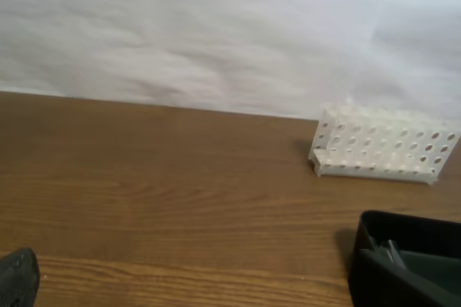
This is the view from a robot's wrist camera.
<question>How wide is the rack, for grasping purposes?</question>
<answer>4.0 inches</answer>
<question>How long does the rack measure from end to end?</question>
<answer>7.7 inches</answer>
<question>Please tell me whether the tray or the rack is farther from the camera.</question>
<answer>the rack</answer>
